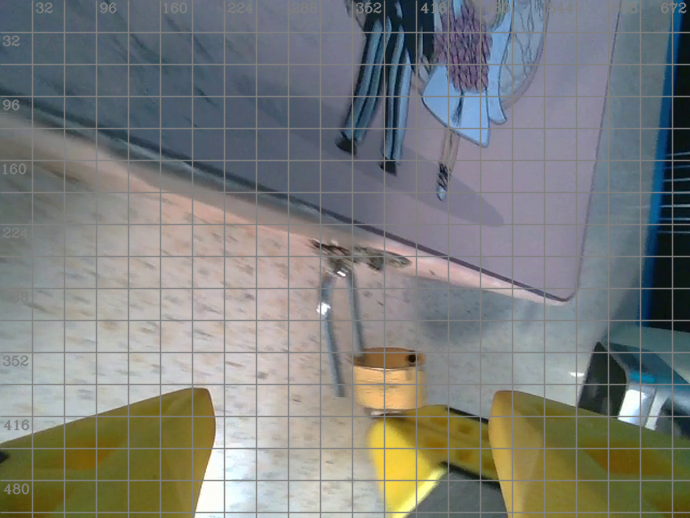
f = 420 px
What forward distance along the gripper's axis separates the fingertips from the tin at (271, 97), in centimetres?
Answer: 2.6 centimetres
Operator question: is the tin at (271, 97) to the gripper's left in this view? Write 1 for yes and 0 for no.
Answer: 1
